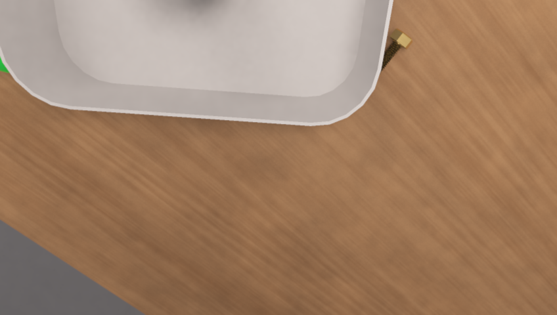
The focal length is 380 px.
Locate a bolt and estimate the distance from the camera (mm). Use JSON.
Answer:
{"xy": [396, 44], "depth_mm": 300}

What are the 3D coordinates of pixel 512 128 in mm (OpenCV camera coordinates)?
(209, -26, 339)

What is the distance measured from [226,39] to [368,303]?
315 mm

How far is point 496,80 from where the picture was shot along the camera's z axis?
0.32 m

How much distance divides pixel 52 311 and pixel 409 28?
1.64 meters

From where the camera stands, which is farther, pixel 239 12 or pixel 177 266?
pixel 177 266

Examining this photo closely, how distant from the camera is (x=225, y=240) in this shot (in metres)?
0.39

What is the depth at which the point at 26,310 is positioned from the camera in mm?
1442

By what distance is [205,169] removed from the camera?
0.36m

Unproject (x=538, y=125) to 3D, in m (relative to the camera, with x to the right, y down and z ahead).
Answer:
(0.231, -0.029, 0.338)

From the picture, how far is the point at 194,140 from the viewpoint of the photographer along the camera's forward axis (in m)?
0.35

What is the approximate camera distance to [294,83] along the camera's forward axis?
32.1 cm

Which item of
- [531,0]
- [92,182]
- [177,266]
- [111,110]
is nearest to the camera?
[111,110]

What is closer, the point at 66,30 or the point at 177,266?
the point at 66,30

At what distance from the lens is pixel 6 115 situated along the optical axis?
338 mm

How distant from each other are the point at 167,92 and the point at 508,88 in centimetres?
28.7

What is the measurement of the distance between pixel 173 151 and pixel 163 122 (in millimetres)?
29

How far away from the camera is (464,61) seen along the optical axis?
12.45 inches
